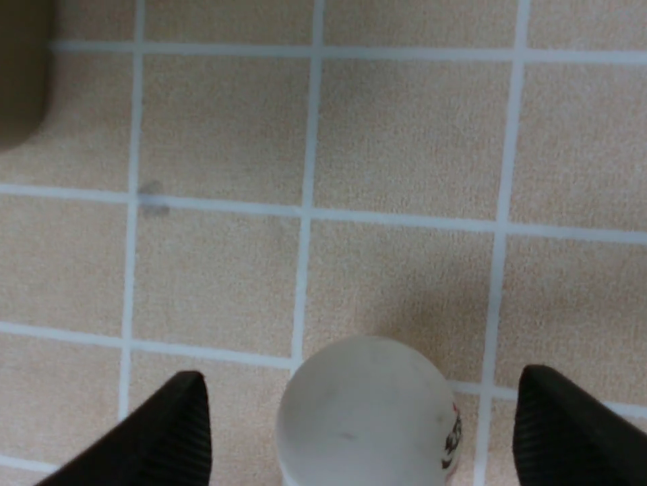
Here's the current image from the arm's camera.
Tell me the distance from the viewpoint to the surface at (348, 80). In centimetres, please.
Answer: 14.9
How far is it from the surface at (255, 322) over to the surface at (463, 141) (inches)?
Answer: 2.7
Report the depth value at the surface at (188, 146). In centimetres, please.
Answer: 16.0
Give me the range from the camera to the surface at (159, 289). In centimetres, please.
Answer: 16.4
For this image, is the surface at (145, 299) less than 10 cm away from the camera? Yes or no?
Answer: no
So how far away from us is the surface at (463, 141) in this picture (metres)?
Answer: 0.143
